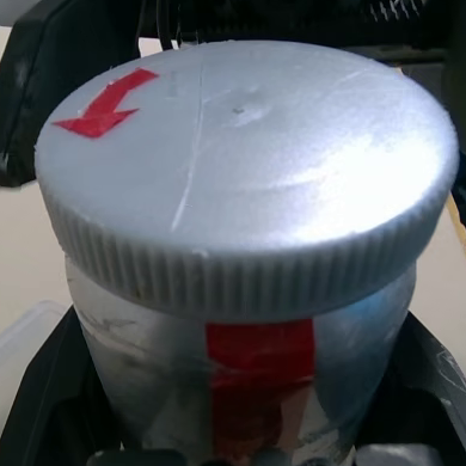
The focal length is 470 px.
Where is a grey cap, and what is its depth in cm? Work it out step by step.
Position in the image: (273, 181)
Edge pixels: (40, 181), (452, 181)
Span in the image = 452 − 40 = 412 px
Real span ≈ 5.4 cm
Depth = focal length × real span / span in the image = 470 × 5.4 / 412 = 6.2 cm
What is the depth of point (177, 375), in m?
0.07
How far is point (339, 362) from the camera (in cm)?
6.8
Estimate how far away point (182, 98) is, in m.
0.07
